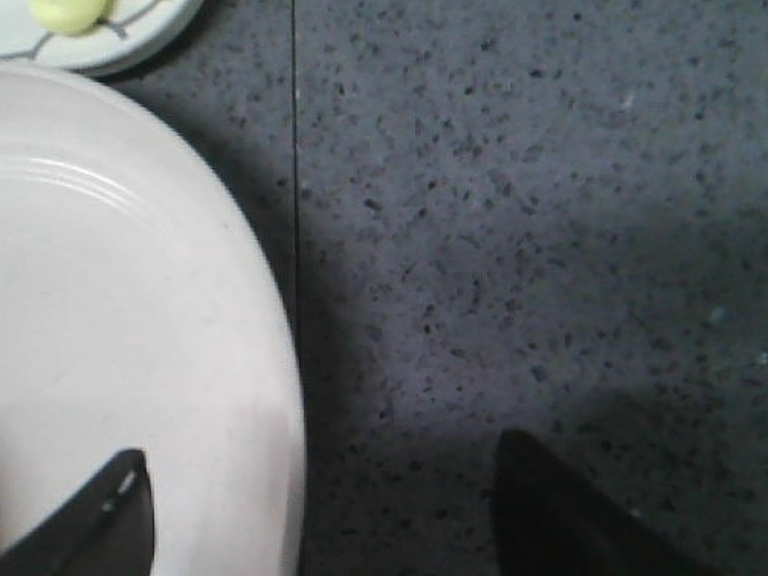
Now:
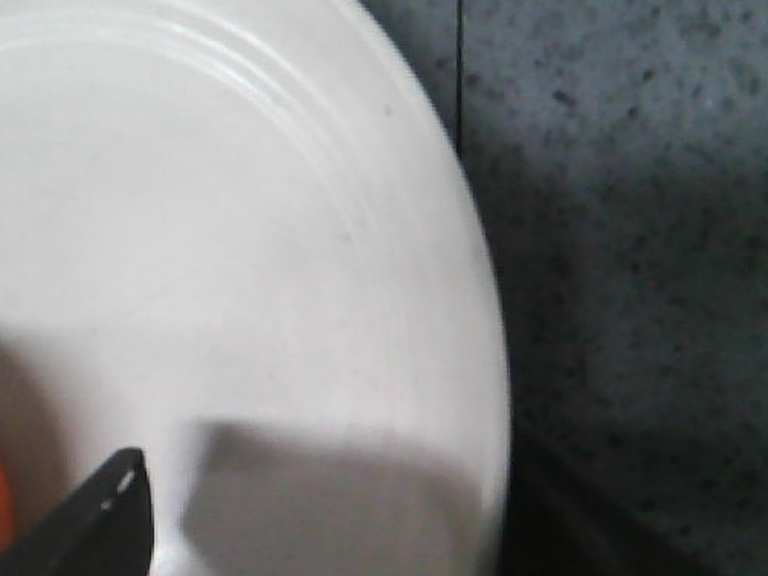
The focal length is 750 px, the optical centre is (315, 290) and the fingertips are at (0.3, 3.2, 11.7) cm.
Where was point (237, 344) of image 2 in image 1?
[125, 410]
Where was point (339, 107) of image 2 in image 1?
[195, 223]
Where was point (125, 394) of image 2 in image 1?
[36, 460]
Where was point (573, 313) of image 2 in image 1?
[383, 368]
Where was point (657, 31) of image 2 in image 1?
[437, 153]
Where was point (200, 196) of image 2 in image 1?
[95, 294]
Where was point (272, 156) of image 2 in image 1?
[151, 260]
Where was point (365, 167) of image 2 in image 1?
[217, 266]
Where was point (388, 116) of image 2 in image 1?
[226, 229]
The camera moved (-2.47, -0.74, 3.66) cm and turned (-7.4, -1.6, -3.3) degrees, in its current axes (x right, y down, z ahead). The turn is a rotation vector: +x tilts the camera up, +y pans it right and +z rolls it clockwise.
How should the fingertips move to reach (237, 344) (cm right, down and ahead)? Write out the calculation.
Same point in image 1: (125, 410)
Lens distortion: small
Without the rotation = (125, 410) rotated by (7.4, 1.6, 3.3) degrees = (145, 301)
Parallax in x = 145 - 237 = -92 px
Pixels from centre = 145 - 315 = -170 px
Depth = (focal length * move right - pixels from centre * move ahead) / parallax = (750 * (-2.47) - (-170) * 3.66) / (-92) = (-1852.5 - (-622.2)) / (-92) = -1230.3 / (-92) = 13.4 cm
Right of the camera = (x - centre x) * depth / focal length = (237 - 315) * 13.4 / 750 = -1.4 cm
Down from the camera = (y - centre y) * depth / focal length = (344 - 290) * 13.4 / 750 = 1.0 cm
Offset = (right, down, depth) - fingertips = (-1.4, 1.0, 13.4) - (0.3, 3.2, 11.7) = (-1.7, -2.2, 1.7) cm
Between the fingers? no
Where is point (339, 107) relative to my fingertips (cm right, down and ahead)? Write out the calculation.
Same point in image 1: (195, 223)
Lens distortion: small
Without the rotation = (195, 223) rotated by (7.4, 1.6, 3.3) degrees = (221, 118)
Parallax in x = 221 - 339 = -118 px
Pixels from centre = 221 - 315 = -94 px
Depth = (focal length * move right - pixels from centre * move ahead) / parallax = (750 * (-2.47) - (-94) * 3.66) / (-118) = (-1852.5 - (-344.04)) / (-118) = -1508.46 / (-118) = 12.8 cm
Right of the camera = (x - centre x) * depth / focal length = (339 - 315) * 12.8 / 750 = 0.4 cm
Down from the camera = (y - centre y) * depth / focal length = (107 - 290) * 12.8 / 750 = -3.1 cm
Offset = (right, down, depth) - fingertips = (0.4, -3.1, 12.8) - (0.3, 3.2, 11.7) = (0.1, -6.3, 1.1) cm
Between the fingers? no
